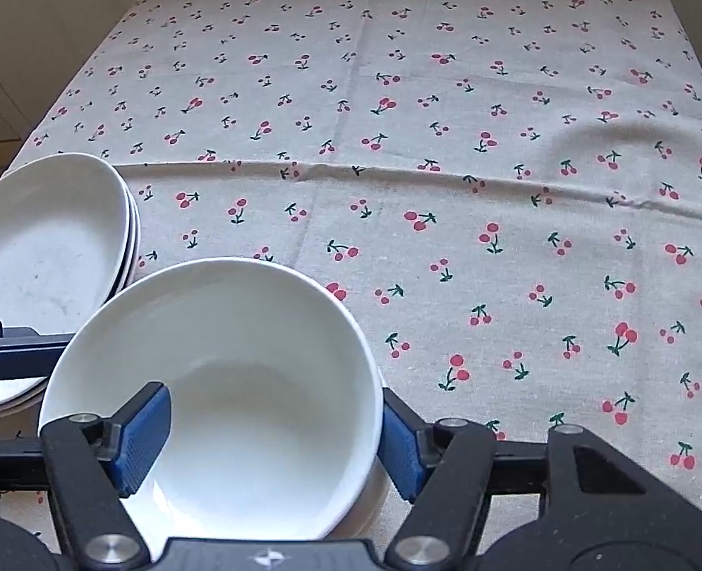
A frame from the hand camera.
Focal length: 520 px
The surface at (x=497, y=411) has a depth from the camera of 23.2 cm.
The surface at (x=161, y=521) is at a depth of 14.3 cm.
Seen from the camera, of the surface at (x=45, y=56) and the surface at (x=8, y=127) the further one is the surface at (x=8, y=127).
From where the picture was taken, the surface at (x=501, y=531) is about 19.2 cm away.
